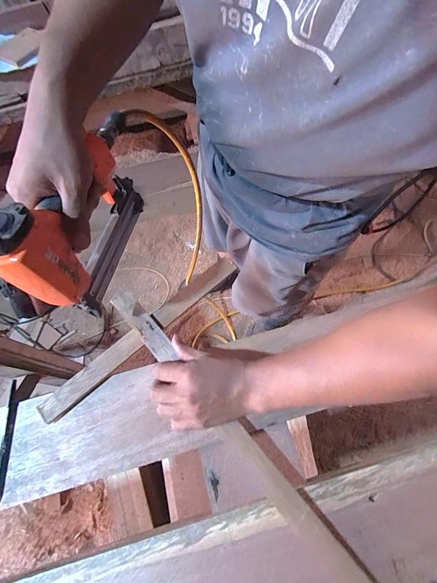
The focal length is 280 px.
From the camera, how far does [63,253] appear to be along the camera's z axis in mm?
288

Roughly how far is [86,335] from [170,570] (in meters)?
1.072

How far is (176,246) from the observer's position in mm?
1403

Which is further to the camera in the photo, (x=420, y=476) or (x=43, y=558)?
(x=43, y=558)

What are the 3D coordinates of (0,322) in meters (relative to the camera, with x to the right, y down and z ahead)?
(-0.963, 0.135, 1.254)

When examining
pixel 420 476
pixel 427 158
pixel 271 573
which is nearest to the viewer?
pixel 427 158

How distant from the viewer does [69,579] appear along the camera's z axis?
338 mm

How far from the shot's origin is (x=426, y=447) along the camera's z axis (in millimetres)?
386

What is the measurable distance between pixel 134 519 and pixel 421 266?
4.935ft

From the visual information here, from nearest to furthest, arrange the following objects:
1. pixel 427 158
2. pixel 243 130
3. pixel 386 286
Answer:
pixel 427 158
pixel 243 130
pixel 386 286

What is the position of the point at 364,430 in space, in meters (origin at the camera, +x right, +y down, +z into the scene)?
(0.561, 0.534, 1.091)

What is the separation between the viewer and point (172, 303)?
458 mm

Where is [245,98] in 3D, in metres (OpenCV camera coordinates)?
(0.024, -0.176, 0.259)

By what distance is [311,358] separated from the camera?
1.010 ft

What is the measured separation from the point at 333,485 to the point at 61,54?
56.4cm

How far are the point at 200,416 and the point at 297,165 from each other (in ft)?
0.988

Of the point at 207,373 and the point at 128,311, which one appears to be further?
the point at 128,311

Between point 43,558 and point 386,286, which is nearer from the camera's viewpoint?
point 43,558

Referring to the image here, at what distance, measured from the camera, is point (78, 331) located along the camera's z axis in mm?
1271

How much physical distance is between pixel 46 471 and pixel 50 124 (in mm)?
422

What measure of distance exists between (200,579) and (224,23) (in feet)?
1.811

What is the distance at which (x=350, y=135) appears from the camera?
0.653 ft

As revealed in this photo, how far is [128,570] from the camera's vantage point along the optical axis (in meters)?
0.340
